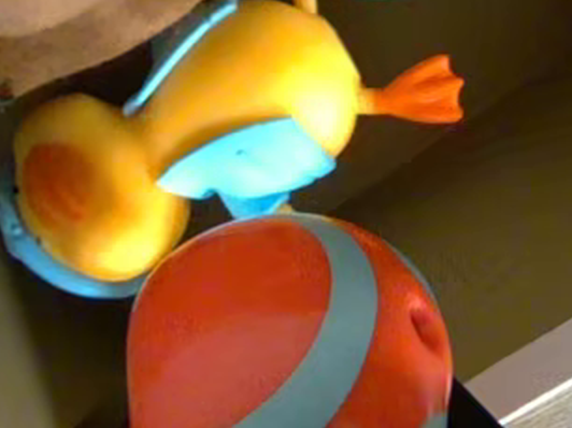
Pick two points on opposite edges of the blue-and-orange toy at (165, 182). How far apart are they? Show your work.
Actual span ≈ 9.6 cm
Endpoints: (49, 279), (339, 38)
Span in pixels = √((339 − 49)² + (279 − 38)²) = 377 px
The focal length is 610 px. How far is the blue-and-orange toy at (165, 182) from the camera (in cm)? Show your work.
Depth = focal length × actual span / span in pixels = 610 × 9.6 / 377 = 15.5 cm
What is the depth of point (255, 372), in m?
0.065
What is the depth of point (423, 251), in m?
0.172
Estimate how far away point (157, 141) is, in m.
0.150
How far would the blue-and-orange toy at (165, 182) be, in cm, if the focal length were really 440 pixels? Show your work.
Depth = focal length × actual span / span in pixels = 440 × 9.6 / 377 = 11.2 cm
